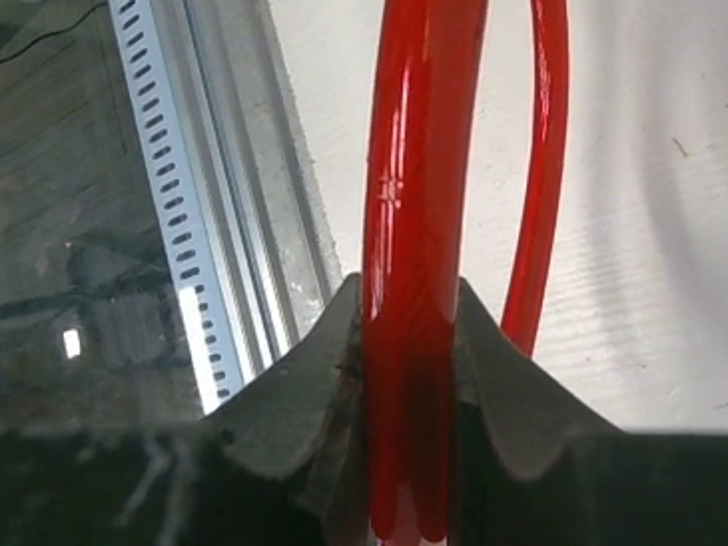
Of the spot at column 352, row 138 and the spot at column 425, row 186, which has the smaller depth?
The spot at column 425, row 186
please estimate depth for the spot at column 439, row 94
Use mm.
92 mm
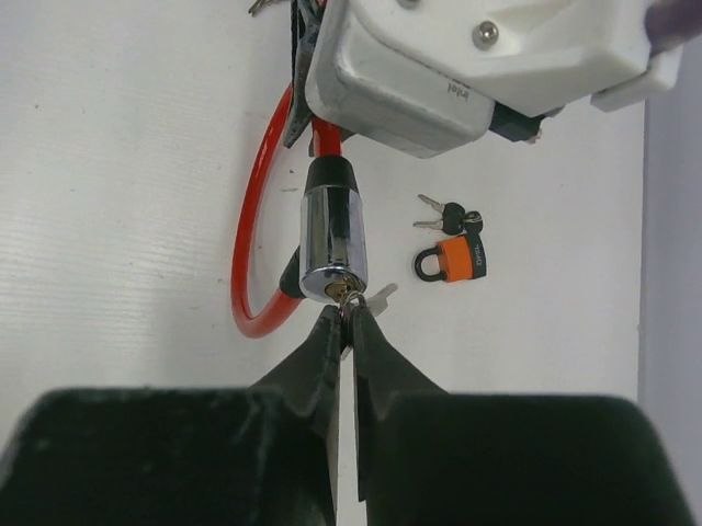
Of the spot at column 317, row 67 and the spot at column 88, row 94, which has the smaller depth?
The spot at column 317, row 67
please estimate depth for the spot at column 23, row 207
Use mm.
299 mm
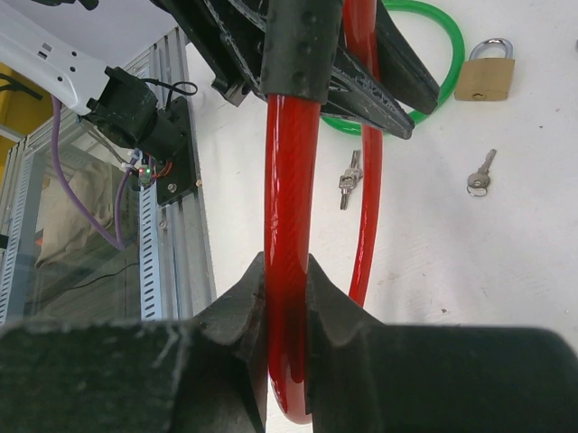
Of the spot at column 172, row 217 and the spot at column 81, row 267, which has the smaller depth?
The spot at column 172, row 217
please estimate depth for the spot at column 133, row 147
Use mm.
488 mm
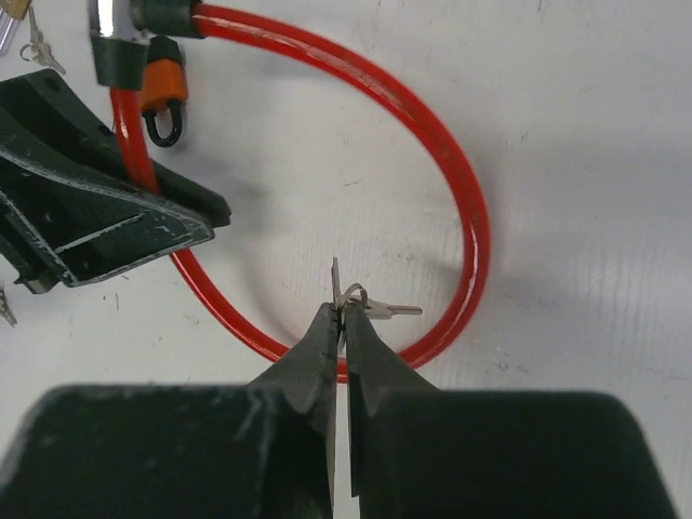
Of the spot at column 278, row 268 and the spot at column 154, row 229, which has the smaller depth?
The spot at column 154, row 229
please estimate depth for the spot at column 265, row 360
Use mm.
284 mm
